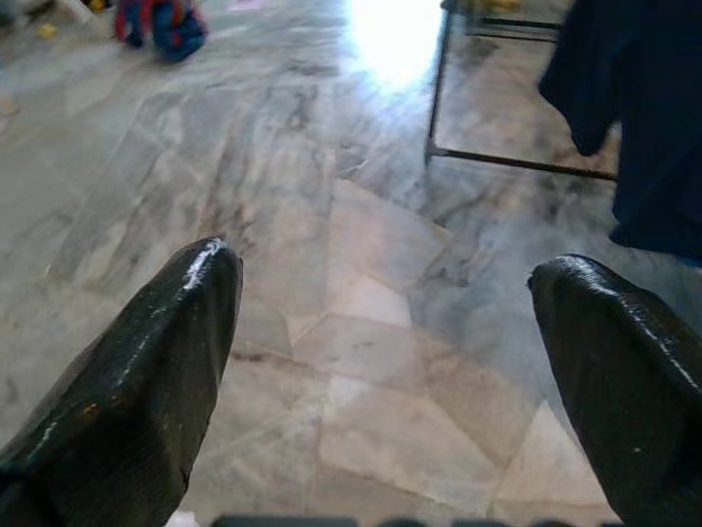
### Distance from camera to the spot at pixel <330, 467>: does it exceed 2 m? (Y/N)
N

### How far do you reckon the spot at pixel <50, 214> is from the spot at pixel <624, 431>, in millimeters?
~1285 mm

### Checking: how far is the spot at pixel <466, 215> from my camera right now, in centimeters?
I'd estimate 103.3 cm.

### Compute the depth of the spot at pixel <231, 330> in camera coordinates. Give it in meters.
The spot at pixel <231, 330> sits about 0.093 m away.

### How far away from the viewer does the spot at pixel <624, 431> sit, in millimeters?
71 mm from the camera.

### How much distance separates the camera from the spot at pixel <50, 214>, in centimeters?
Around 109.5 cm.

